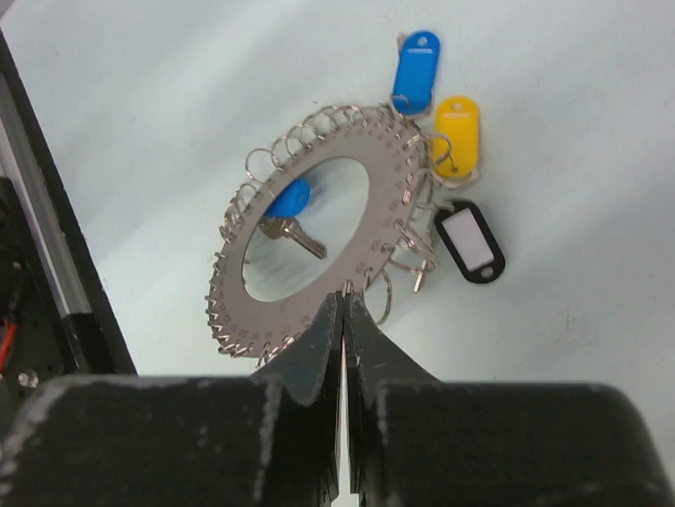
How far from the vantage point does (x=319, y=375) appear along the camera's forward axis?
8.0 centimetres

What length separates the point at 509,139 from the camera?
0.719 feet

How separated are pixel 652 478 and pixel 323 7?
0.989ft

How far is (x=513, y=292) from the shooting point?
0.211 metres

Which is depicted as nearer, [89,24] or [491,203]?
[491,203]

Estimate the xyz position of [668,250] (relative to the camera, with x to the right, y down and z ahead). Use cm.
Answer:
(14.8, -0.1, 18.6)

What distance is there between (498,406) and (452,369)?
0.199m

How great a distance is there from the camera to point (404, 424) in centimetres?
3.2

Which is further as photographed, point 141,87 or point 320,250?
point 141,87

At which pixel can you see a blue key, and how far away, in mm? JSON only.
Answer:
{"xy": [285, 202], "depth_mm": 254}

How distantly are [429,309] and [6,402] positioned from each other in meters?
0.362

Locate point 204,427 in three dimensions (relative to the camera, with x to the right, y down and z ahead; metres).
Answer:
(-0.010, 0.013, 0.032)

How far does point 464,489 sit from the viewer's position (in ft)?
0.096

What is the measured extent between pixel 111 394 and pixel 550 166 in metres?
0.221

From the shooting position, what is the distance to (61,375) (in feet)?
1.083

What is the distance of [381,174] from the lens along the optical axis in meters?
0.194

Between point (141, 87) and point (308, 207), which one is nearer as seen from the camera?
point (308, 207)

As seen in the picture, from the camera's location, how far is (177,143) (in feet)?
1.033
